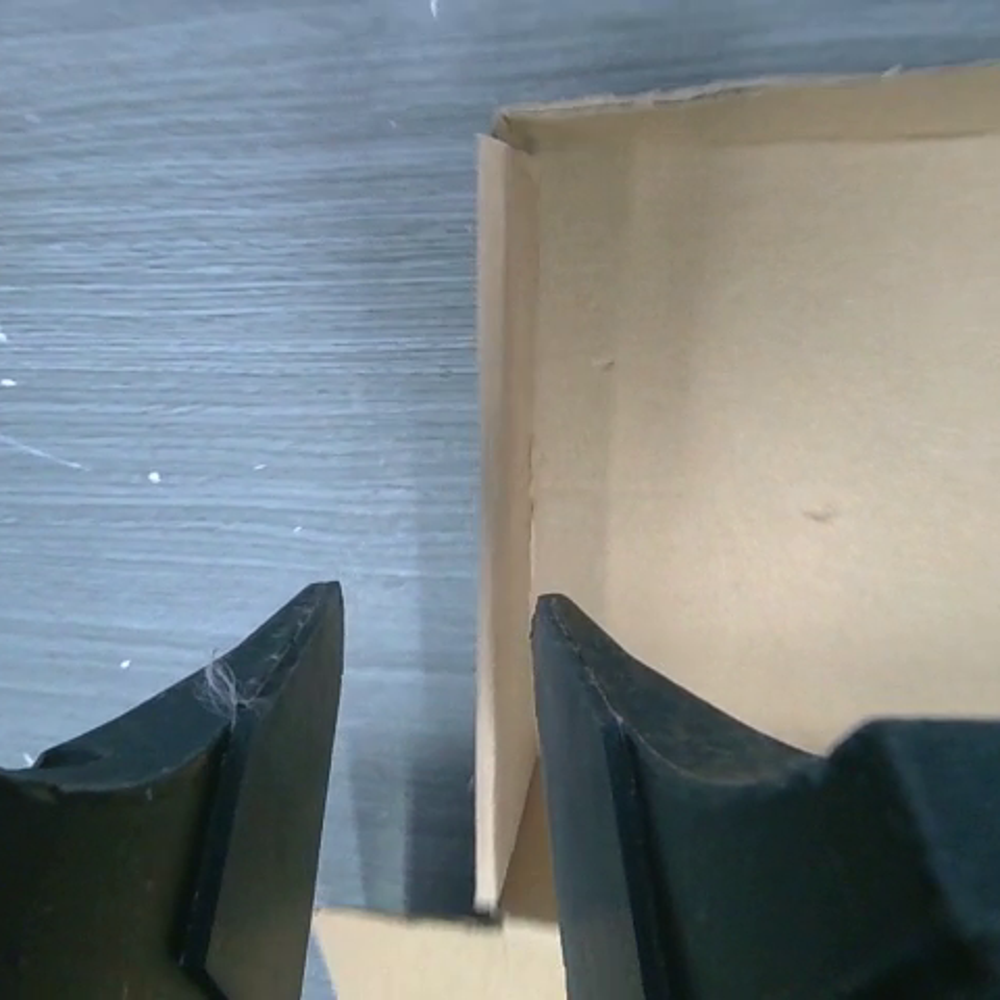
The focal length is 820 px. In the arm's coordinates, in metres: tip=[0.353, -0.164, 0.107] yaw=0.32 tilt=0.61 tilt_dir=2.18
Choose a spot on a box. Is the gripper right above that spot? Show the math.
Box: at (794, 313)
Going straight down, the gripper lands at: (491, 475)
Gap right in the image ≈ 0.075 m
Gap up in the image ≈ 0.048 m
Image right, in the arm's axes = (cos(yaw), sin(yaw)) = (cos(0.32), sin(0.32)) = (0.949, 0.315)
Image up, in the arm's axes = (-sin(yaw), cos(yaw)) = (-0.315, 0.949)
Move = gap right × image right + gap up × image up = 0.075 × (0.949, 0.315) + 0.048 × (-0.315, 0.949) = (0.056, 0.069) m
Target = tip + move = (0.353, -0.164) + (0.056, 0.069) = (0.409, -0.095) m
Length of the move = √(0.056² + 0.069²) = 0.089 m
Lined up (within 0.02 m)? 0.089 ≥ 0.02, so no
